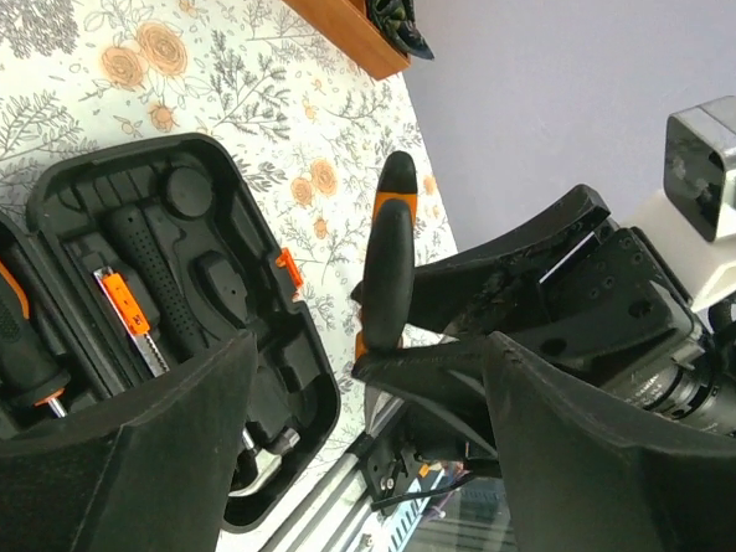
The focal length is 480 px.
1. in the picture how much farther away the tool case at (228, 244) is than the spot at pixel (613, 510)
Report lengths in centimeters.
30
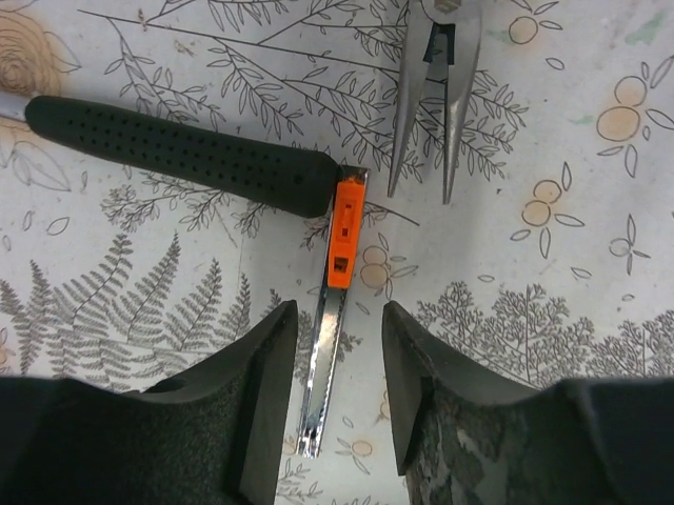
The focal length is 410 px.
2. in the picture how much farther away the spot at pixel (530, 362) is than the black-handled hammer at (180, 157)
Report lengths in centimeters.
2
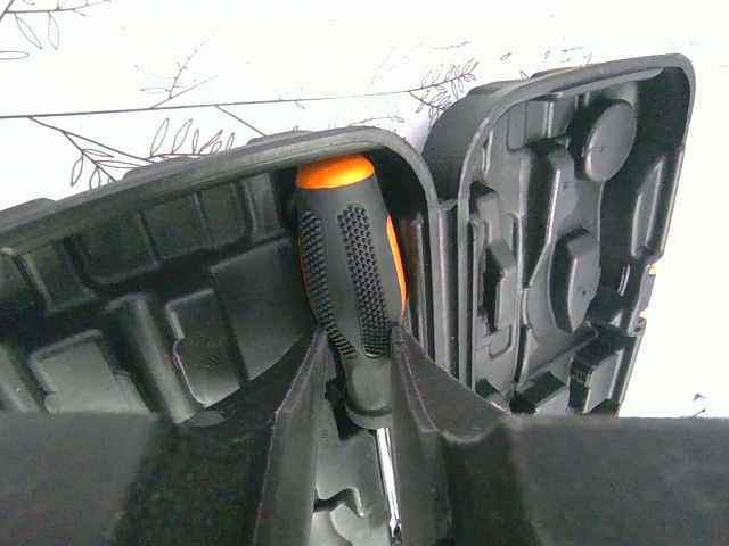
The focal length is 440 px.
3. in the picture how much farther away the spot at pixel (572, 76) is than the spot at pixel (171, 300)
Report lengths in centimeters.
4
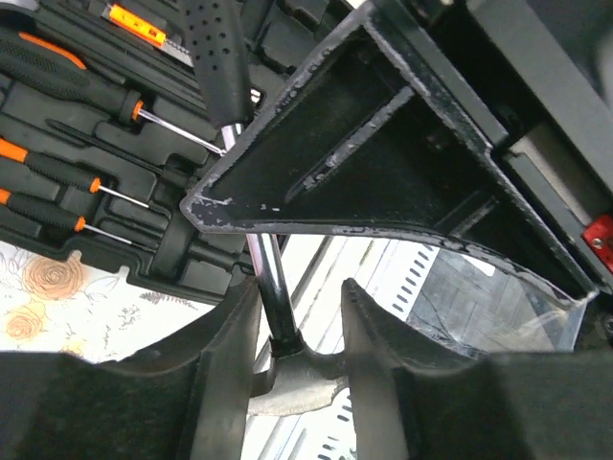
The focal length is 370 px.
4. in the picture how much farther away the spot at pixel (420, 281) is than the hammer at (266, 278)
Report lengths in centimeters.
30
